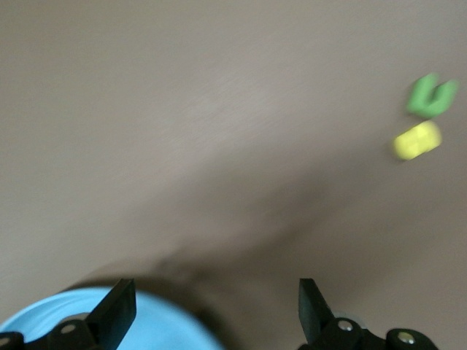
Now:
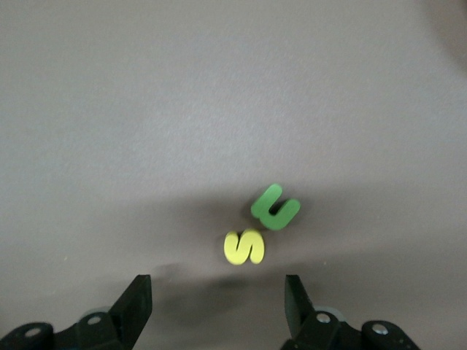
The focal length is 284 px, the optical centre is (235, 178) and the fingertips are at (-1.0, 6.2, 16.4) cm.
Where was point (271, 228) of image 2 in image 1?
[437, 112]
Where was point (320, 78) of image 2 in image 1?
out of view
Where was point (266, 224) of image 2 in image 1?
[432, 110]
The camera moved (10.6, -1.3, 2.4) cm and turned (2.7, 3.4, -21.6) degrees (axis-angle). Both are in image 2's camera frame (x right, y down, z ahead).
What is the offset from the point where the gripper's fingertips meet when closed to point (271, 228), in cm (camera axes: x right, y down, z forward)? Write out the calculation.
In image 1: (437, 112)
Lens distortion: small
Corrected for the turn = (437, 112) rotated by (-2.7, -3.4, 21.6) degrees = (419, 200)
Disparity in x = 419 − 271 = 148 px
Pixels from centre = 419 − 235 = 184 px
Depth = (focal length × move right − pixels from centre × move ahead) ÷ disparity = (284 × 10.6 − 184 × 2.4) ÷ 148 = (3010.4 − 441.6) ÷ 148 = 2568.8 ÷ 148 = 17.4 cm
Right of the camera = (x − centre x) × depth ÷ focal length = (271 − 235) × 17.4 ÷ 284 = 2.2 cm
Down from the camera = (y − centre y) × depth ÷ focal length = (228 − 178) × 17.4 ÷ 284 = 3.1 cm
From the fingertips = (right, down, depth) − fingertips = (2.2, 3.1, 17.4) − (-1.0, 6.2, 16.4) = (3.2, -3.1, 1.0) cm
Would closing now pinch that exact spot? no
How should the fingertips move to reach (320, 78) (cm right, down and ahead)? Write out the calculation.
In image 1: out of view, so can't triangulate
Estimated depth ≈ 17.8 cm
Right of the camera = (x − centre x) × depth ÷ focal length = (320 − 235) × 17.8 ÷ 284 = 5.3 cm
Down from the camera = (y − centre y) × depth ÷ focal length = (78 − 178) × 17.8 ÷ 284 = -6.3 cm
From the fingertips = (right, down, depth) − fingertips = (5.3, -6.3, 17.8) − (-1.0, 6.2, 16.4) = (6.3, -12.5, 1.4) cm
Would closing now pinch that exact spot? no
